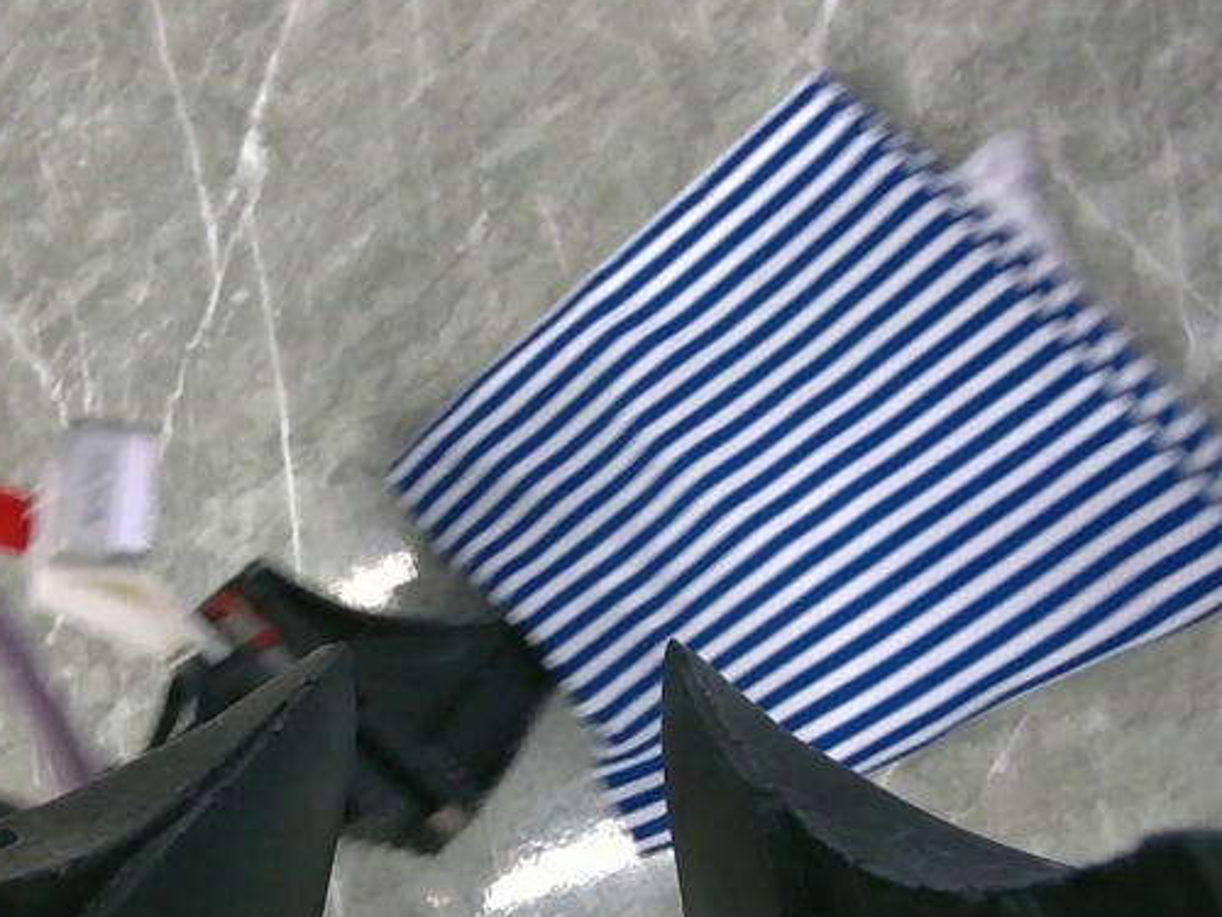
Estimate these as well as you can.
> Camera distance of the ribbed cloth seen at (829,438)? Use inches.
12.1 in
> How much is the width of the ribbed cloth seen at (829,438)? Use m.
0.206 m
